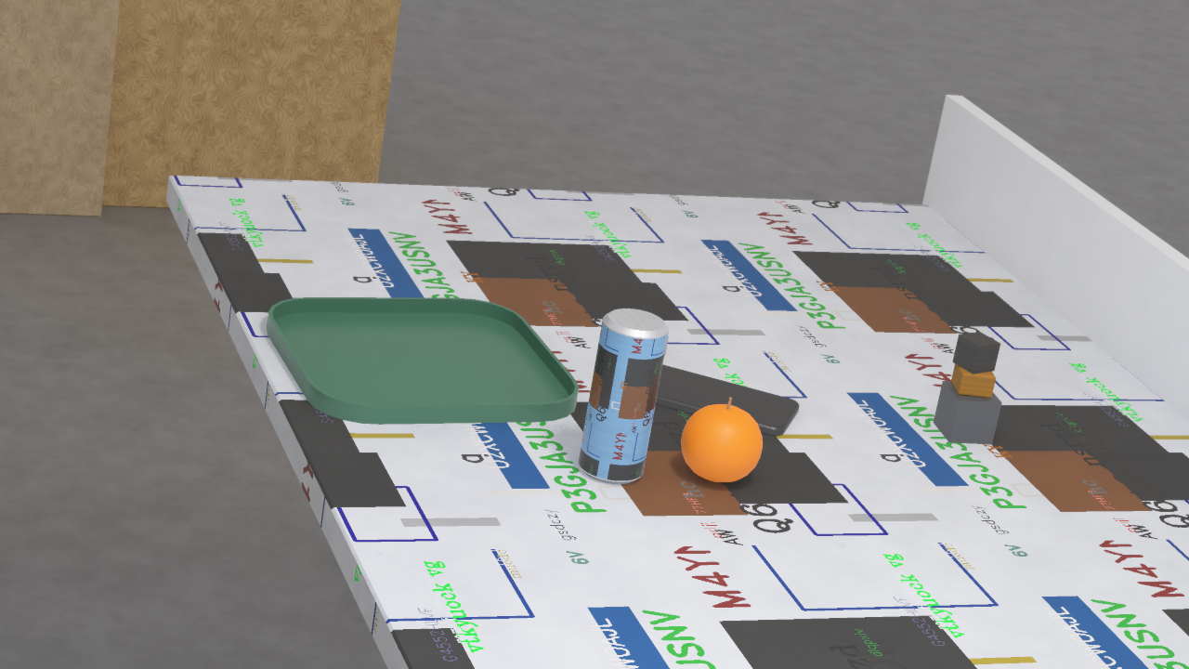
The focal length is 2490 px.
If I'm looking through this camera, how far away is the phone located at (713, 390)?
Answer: 2.19 meters from the camera.
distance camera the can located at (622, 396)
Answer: 1.96 meters or so.
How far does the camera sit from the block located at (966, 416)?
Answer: The block located at (966, 416) sits about 2.17 meters away.
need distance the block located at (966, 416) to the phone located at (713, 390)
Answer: Around 0.22 meters, point to point.
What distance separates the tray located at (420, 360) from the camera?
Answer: 2.16 meters or so.
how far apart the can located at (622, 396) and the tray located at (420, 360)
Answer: Looks like 0.26 meters.
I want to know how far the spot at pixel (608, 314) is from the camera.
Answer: Approximately 1.97 meters.
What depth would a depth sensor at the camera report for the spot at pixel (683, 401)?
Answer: Approximately 2.15 meters.
